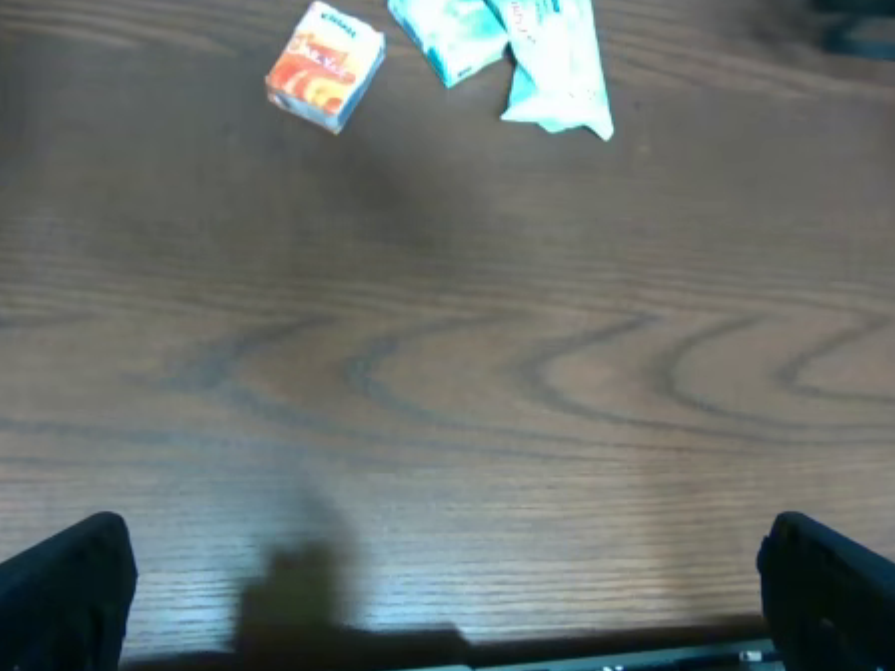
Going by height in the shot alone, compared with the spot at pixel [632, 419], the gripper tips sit lower.
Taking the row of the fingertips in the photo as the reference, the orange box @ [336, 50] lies above it.
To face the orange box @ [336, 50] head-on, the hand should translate 0.067 m to the left and 0.046 m up.
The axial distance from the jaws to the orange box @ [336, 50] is 0.385 m.
